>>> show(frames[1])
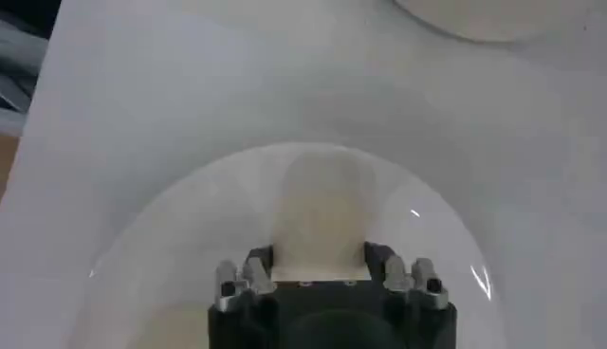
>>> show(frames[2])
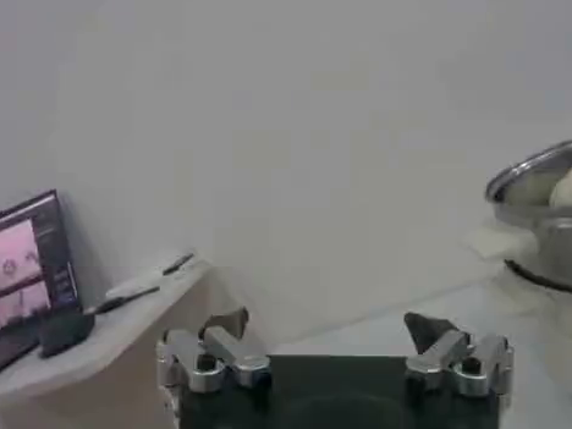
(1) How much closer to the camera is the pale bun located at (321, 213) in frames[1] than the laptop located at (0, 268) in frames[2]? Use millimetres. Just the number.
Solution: 655
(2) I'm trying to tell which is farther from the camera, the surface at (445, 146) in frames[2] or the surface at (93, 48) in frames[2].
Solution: surface at (93, 48) in frames[2]
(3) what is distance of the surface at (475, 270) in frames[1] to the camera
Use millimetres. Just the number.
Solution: 243
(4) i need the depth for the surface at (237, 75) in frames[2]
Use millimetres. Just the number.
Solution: 723
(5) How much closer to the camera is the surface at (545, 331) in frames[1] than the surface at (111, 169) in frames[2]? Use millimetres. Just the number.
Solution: 547
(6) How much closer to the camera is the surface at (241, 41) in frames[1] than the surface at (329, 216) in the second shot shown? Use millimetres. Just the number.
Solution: 496
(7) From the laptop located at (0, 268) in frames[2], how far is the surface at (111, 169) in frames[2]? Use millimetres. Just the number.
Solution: 319
